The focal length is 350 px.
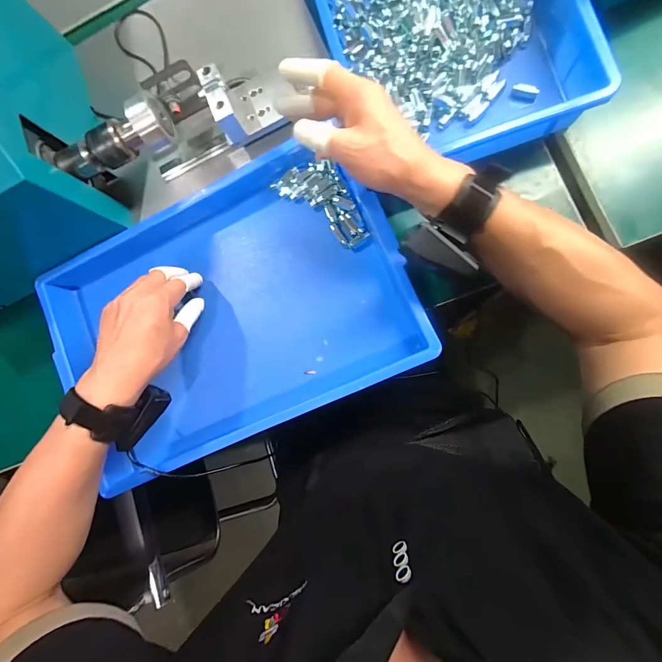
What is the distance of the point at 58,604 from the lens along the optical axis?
30.6 cm

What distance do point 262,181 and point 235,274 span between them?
0.393ft

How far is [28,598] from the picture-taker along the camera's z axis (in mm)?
294

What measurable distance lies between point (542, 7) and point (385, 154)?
0.970 ft

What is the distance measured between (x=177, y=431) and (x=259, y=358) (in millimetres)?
141

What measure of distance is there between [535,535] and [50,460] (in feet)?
1.301

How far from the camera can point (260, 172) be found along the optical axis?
0.435m

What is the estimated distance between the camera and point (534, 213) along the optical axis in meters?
0.302

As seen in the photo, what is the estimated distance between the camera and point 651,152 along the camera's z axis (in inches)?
15.14

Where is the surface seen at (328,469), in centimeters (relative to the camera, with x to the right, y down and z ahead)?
(-0.4, 18.6, 47.4)

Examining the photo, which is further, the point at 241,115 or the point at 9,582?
the point at 241,115

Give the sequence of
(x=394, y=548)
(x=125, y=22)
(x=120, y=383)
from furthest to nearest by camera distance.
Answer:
(x=125, y=22) > (x=120, y=383) > (x=394, y=548)

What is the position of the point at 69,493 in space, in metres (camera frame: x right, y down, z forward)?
(-0.235, 0.147, 0.318)

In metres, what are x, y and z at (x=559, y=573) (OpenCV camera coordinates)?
(0.133, 0.141, 0.206)

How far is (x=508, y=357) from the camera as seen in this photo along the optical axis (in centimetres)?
98.2

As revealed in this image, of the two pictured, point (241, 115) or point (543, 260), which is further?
point (241, 115)

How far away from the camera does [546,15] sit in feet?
1.252

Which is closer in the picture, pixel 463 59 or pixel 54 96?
pixel 463 59

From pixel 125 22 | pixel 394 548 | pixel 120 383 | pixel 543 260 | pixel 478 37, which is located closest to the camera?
pixel 394 548

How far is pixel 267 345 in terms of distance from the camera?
17.11 inches

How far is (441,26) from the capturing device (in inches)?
15.03

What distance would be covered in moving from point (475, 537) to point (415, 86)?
1.486 feet

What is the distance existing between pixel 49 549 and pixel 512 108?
0.637 meters
